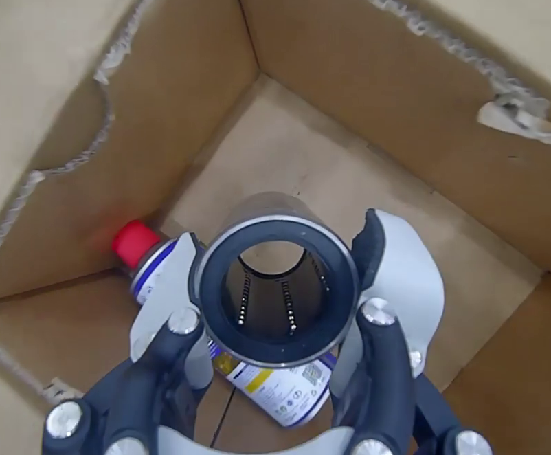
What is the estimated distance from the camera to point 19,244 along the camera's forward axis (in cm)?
16.0

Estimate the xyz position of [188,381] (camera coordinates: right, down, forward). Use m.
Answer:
(-0.025, 0.043, 0.088)

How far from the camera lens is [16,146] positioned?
5.36 inches

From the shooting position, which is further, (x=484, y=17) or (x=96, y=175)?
(x=96, y=175)

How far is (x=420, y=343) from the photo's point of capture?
0.09m

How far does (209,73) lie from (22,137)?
117 mm

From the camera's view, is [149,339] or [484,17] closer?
[149,339]

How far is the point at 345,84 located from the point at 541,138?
11.4 cm

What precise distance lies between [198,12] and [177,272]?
0.445 ft

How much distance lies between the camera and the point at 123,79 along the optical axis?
0.15 meters

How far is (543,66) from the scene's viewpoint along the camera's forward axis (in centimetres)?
11.4

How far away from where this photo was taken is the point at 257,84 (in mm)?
284

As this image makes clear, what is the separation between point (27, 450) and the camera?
13.9cm

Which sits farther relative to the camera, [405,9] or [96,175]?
[96,175]

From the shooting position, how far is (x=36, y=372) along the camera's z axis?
152 millimetres

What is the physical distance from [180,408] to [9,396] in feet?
0.40

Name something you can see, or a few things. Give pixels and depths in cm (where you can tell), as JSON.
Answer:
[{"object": "box", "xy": [524, 175], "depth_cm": 16.6}, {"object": "hollow metal cylinder", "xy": [277, 291]}, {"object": "spray can", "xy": [150, 259], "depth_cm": 23.1}]

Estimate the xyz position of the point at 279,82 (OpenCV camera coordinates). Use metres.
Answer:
(0.002, -0.121, 0.280)
